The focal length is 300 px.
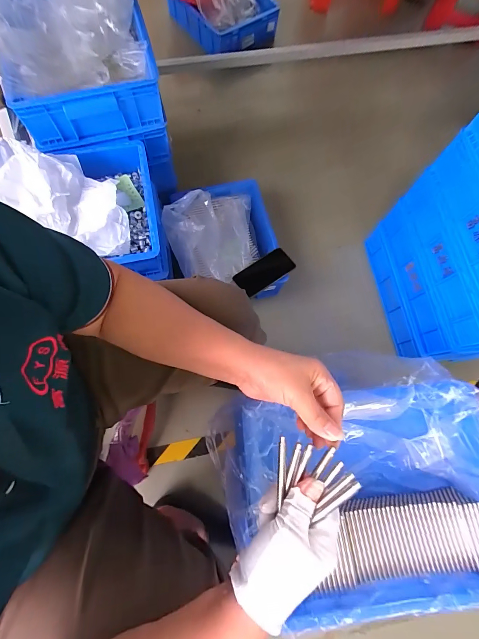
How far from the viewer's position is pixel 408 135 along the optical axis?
133.9 centimetres

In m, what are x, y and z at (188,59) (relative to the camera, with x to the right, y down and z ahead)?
(-0.171, -0.864, 0.928)

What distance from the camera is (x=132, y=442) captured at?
0.591 m

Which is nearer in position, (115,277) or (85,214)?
(115,277)

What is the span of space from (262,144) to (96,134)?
2.683ft

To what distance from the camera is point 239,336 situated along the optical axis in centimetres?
34.0

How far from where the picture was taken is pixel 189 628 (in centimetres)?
27.8

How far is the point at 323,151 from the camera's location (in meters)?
1.319

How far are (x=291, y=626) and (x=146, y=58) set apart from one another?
100.8 cm

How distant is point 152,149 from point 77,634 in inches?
33.30

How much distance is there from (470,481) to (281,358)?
0.476 meters

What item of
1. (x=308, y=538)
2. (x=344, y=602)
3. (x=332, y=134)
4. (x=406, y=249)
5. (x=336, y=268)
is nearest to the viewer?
(x=308, y=538)

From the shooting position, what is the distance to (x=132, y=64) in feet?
1.883

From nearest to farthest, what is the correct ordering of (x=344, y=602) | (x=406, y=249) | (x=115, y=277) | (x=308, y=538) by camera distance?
(x=308, y=538) → (x=115, y=277) → (x=344, y=602) → (x=406, y=249)

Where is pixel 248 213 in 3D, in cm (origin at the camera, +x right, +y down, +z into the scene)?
(2.3, -31.9, 87.4)

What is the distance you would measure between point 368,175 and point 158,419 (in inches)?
57.40

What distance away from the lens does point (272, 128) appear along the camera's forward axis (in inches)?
46.78

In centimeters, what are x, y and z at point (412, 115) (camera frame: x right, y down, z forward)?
(73.2, -87.6, 127.2)

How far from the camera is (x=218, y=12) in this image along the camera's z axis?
3.492ft

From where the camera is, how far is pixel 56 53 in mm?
544

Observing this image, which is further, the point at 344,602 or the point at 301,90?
the point at 301,90

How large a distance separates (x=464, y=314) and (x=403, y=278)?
20.1 centimetres

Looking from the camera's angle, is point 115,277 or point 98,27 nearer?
point 115,277
